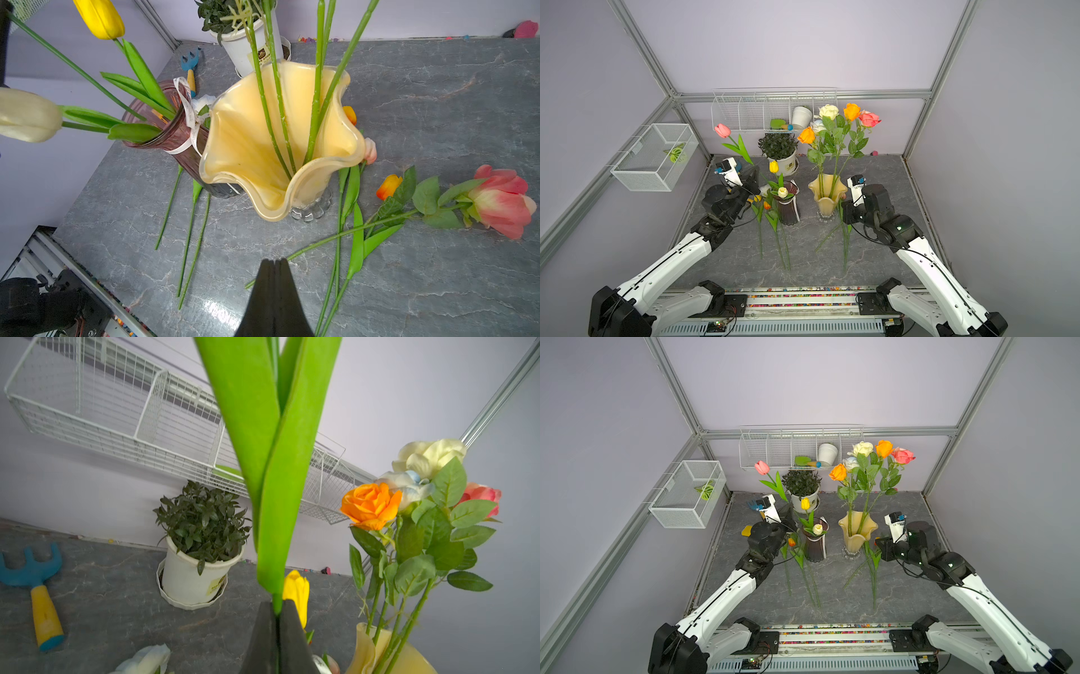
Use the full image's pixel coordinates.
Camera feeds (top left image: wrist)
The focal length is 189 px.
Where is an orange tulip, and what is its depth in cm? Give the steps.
Pixel: (388, 186)
Opposite edges: (380, 199), (396, 176)
Size in pixels = √((396 − 380)² + (199 − 176)²) = 28 px
Actual size ≈ 4.2 cm
Depth = focal length × actual size ÷ size in pixels = 189 × 4.2 ÷ 28 = 28.4 cm
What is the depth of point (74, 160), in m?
0.57
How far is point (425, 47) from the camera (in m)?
0.42
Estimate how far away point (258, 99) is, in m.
0.20
